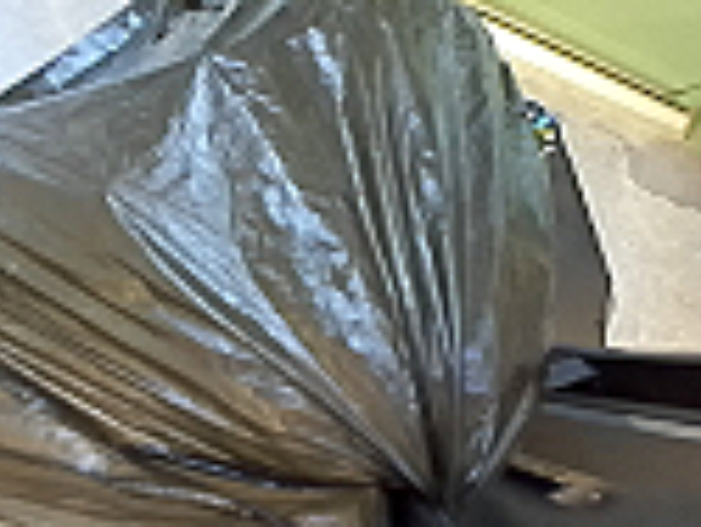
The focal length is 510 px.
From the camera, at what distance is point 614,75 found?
3.338ft

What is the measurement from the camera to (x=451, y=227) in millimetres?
135

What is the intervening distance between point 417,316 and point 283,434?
4.3cm

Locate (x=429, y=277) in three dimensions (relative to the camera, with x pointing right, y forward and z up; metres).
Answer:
(0.019, 0.128, -0.004)

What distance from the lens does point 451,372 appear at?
12.2 centimetres

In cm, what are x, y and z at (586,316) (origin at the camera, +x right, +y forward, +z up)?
(26.8, 59.4, -6.1)

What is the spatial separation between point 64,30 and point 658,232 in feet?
3.734

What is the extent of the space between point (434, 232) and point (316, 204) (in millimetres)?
31

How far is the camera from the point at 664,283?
107.5 centimetres

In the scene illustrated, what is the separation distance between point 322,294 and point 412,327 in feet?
0.076

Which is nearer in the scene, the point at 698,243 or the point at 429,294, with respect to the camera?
the point at 429,294

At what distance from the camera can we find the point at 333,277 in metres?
0.125

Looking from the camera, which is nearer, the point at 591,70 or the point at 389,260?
the point at 389,260

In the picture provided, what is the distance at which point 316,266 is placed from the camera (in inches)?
4.97

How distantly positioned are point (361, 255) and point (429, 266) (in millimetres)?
17

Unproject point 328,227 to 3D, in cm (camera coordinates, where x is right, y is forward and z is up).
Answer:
(-0.6, 12.9, 0.9)

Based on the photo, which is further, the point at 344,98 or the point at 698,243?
the point at 698,243

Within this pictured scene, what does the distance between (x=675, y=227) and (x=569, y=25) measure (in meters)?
0.471

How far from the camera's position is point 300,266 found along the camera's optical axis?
12.6 cm

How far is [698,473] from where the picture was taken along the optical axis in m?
0.152

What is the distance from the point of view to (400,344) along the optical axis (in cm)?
12.2
